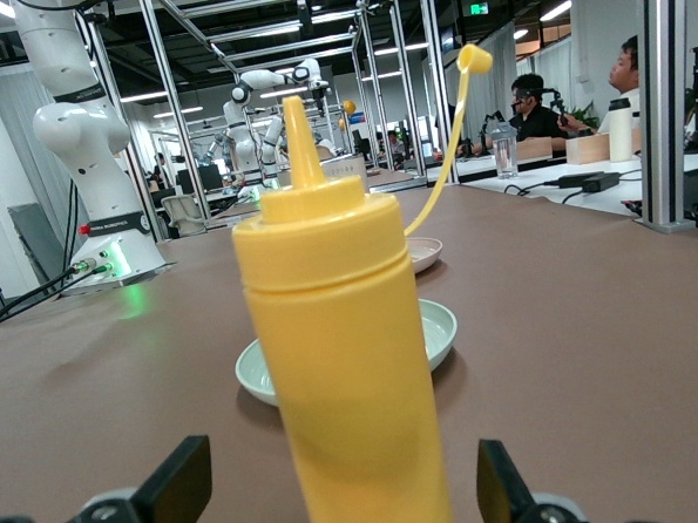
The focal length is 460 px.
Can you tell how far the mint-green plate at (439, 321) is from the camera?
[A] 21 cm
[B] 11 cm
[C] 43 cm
C
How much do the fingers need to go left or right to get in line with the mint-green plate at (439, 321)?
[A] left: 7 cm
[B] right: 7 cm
B
